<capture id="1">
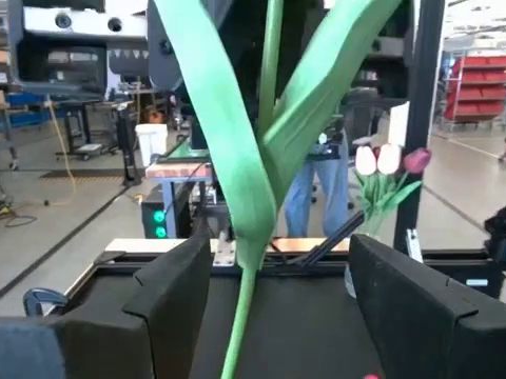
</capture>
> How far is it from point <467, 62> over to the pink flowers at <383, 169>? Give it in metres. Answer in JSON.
{"answer_m": 5.7}
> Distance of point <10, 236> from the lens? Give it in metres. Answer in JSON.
{"answer_m": 3.1}
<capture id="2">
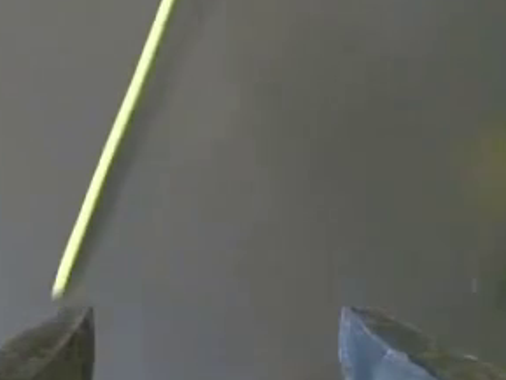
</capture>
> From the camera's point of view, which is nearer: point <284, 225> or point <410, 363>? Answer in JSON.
{"answer": "point <410, 363>"}
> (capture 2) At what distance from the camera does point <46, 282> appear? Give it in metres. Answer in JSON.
{"answer_m": 0.2}
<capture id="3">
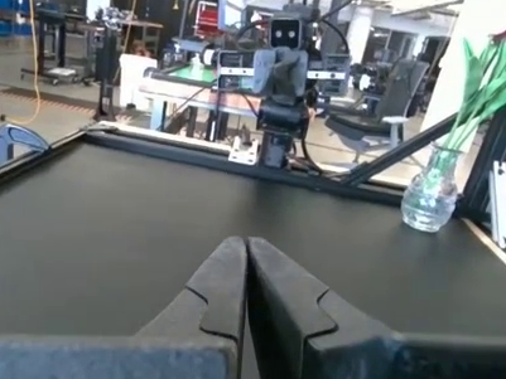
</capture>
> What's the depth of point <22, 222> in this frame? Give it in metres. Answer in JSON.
{"answer_m": 0.4}
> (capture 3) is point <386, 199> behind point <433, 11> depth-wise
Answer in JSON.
{"answer": false}
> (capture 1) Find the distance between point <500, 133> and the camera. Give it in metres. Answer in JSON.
{"answer_m": 5.2}
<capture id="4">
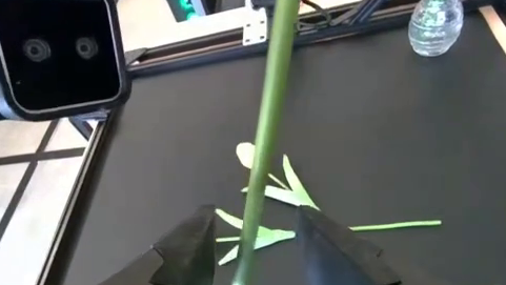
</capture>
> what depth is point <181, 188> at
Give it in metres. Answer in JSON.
{"answer_m": 0.5}
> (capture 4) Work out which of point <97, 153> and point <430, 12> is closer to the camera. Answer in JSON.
{"answer": "point <430, 12>"}
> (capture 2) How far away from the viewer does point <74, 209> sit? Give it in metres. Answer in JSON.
{"answer_m": 0.2}
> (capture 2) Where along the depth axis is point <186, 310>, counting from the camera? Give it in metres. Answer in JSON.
{"answer_m": 0.2}
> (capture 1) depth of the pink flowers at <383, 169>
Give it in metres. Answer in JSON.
{"answer_m": 0.5}
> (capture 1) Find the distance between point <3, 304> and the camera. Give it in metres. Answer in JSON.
{"answer_m": 2.1}
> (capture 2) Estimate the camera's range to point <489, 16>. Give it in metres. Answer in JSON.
{"answer_m": 0.3}
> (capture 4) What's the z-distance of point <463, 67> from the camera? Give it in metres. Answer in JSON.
{"answer_m": 0.6}
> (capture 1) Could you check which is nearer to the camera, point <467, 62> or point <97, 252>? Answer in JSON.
{"answer": "point <97, 252>"}
